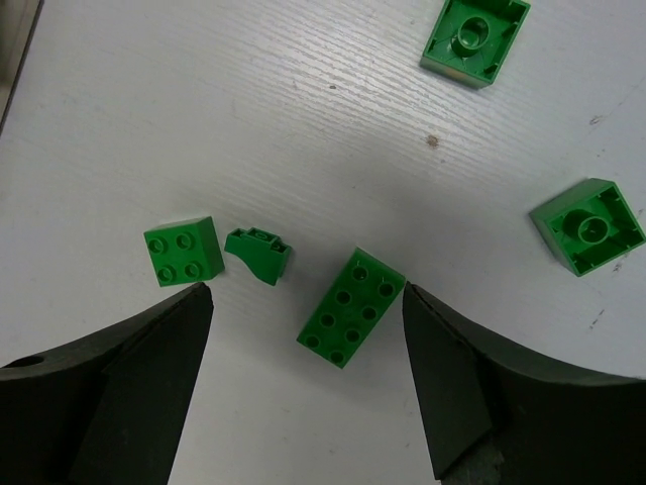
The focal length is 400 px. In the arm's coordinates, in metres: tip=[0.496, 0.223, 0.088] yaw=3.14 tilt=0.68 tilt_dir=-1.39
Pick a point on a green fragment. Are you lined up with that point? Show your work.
Green fragment: pixel (366, 287)
Spot straight below the gripper: (330, 250)
Offset right in the picture ≈ 0.020 m
Offset up in the picture ≈ -0.017 m
Picture right, in the arm's axes = (cos(yaw), sin(yaw)) = (cos(3.14), sin(3.14)) = (-1.000, 0.002)
Picture up, in the arm's axes = (-sin(yaw), cos(yaw)) = (-0.002, -1.000)
Move = offset right × picture right + offset up × picture up = 0.020 × (-1.000, 0.002) + (-0.017) × (-0.002, -1.000) = (-0.020, 0.017) m
New position = tip + move = (0.496, 0.223) + (-0.020, 0.017) = (0.476, 0.240) m
Distance to move = √((-0.020)² + 0.017²) = 0.026 m
Lined up (within 0.02 m)? 0.026 ≥ 0.02, so no
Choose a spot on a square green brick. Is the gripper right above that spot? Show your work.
Square green brick: pixel (183, 248)
Spot straight below the gripper: (330, 250)
Offset right in the picture ≈ -0.075 m
Offset up in the picture ≈ 0.003 m
Picture right, in the arm's axes = (cos(yaw), sin(yaw)) = (cos(3.14), sin(3.14)) = (-1.000, 0.002)
Picture up, in the arm's axes = (-sin(yaw), cos(yaw)) = (-0.002, -1.000)
Move = offset right × picture right + offset up × picture up = -0.075 × (-1.000, 0.002) + 0.003 × (-0.002, -1.000) = (0.075, -0.003) m
New position = tip + move = (0.496, 0.223) + (0.075, -0.003) = (0.571, 0.220) m
Distance to move = √(0.075² + (-0.003)²) = 0.075 m
Lined up (within 0.02 m)? 0.075 ≥ 0.02, so no
